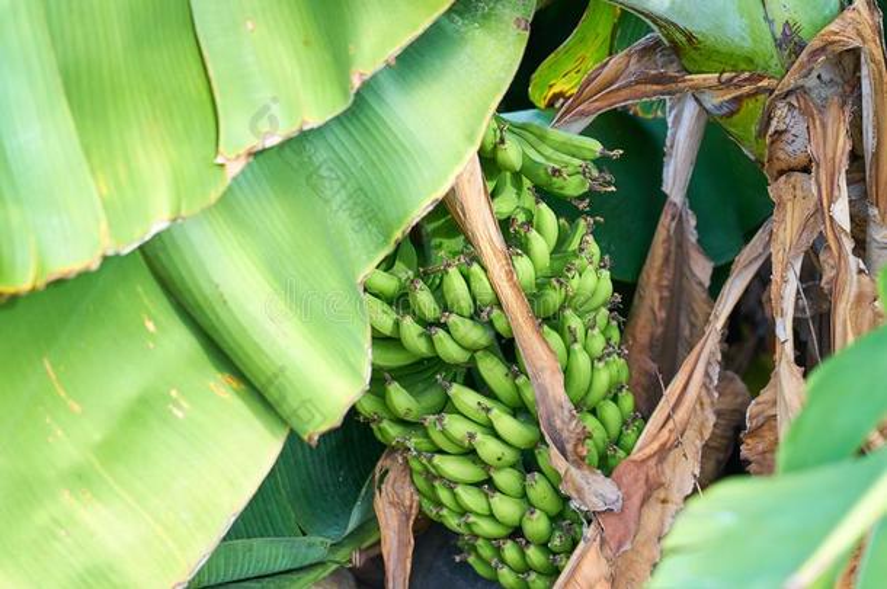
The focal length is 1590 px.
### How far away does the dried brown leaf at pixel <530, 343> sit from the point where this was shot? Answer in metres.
2.258 metres

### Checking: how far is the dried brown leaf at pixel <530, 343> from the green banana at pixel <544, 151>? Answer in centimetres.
31.0 centimetres

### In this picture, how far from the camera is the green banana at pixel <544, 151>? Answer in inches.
93.7 inches

